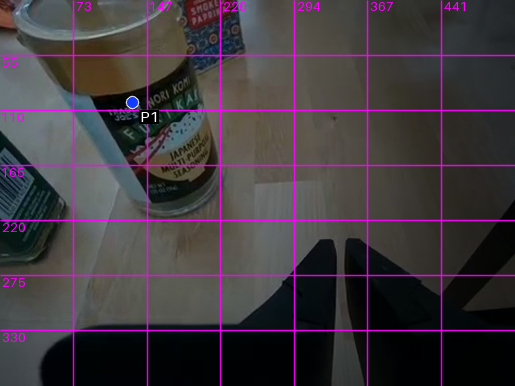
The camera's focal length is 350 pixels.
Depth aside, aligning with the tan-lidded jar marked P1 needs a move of 8.7 cm left and 4.0 cm up.
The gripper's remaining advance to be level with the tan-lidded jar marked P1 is 6.0 cm.
